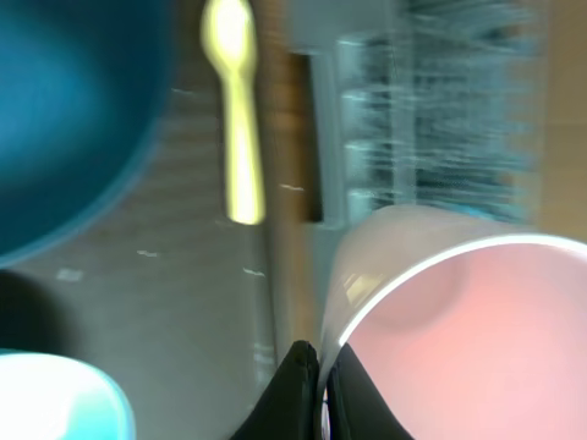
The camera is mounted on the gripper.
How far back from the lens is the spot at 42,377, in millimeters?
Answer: It's roughly 211 millimeters from the lens.
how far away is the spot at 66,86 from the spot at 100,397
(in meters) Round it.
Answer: Roughly 0.16 meters.
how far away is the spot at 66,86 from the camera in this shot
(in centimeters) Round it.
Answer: The depth is 20 centimeters.
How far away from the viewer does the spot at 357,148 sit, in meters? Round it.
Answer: Approximately 0.32 meters.
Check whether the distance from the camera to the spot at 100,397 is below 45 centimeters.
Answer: Yes.
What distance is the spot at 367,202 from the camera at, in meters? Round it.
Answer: It's 0.33 meters away.
